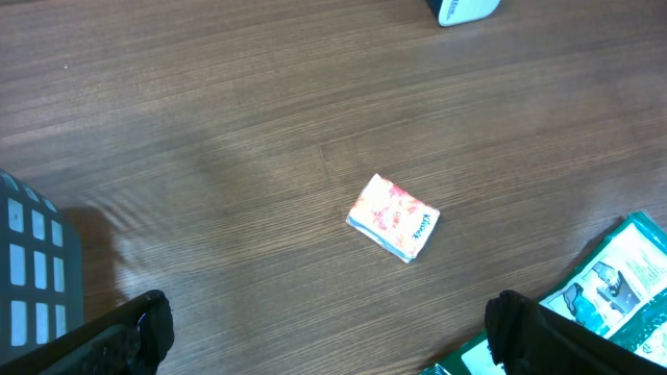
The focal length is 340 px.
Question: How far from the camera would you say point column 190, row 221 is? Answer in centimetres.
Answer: 32.8 centimetres

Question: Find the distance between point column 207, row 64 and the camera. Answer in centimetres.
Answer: 39.4 centimetres

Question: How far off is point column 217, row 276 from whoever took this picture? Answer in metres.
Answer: 0.311 metres

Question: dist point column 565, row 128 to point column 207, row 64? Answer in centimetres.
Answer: 42.8 centimetres

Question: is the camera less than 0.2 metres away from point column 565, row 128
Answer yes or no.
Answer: No

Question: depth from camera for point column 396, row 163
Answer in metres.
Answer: 0.365 metres

